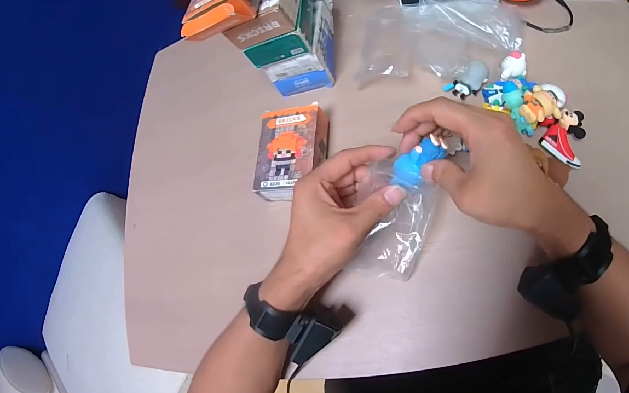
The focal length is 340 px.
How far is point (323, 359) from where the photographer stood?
0.36 m

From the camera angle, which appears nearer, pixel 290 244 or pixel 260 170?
pixel 290 244

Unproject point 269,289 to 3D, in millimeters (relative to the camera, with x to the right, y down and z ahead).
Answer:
(-46, 89, 317)

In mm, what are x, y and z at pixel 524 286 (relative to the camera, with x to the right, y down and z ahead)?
(174, 79, 237)

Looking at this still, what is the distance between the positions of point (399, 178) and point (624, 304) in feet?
0.80

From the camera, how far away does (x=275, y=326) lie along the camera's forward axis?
1.033 ft

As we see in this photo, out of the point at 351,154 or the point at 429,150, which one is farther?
the point at 351,154

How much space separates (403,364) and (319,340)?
9.8 centimetres

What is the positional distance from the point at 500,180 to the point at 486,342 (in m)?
0.20

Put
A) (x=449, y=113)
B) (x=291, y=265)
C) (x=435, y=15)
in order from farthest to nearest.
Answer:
(x=435, y=15), (x=291, y=265), (x=449, y=113)

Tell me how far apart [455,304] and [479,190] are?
0.523 feet

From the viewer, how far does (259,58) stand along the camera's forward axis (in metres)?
0.41

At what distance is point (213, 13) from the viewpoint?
0.988 feet

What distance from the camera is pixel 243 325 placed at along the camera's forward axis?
321 millimetres

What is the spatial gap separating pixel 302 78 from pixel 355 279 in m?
0.27

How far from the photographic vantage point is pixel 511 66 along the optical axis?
338 millimetres

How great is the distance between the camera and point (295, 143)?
1.338 feet

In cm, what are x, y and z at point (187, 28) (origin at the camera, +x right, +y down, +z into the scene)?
(-14.8, -18.1, 32.1)

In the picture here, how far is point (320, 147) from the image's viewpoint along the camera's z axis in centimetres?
40.9

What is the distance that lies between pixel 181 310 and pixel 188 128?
0.34 meters

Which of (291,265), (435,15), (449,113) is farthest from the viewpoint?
(435,15)

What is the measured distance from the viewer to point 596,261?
0.665 feet
